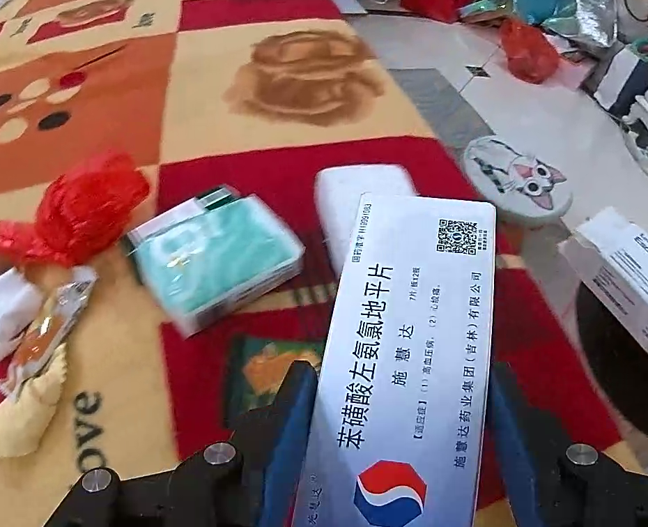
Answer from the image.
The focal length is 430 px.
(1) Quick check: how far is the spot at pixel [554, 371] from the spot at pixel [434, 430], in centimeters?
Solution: 16.0 cm
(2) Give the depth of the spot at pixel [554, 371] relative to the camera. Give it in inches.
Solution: 8.6 in
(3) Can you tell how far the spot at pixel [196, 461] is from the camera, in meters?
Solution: 0.078 m
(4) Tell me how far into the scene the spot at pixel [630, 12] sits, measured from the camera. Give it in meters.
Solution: 1.301 m
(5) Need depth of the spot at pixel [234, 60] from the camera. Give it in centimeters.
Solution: 40.2 cm
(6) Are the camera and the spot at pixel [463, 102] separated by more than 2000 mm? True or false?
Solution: false
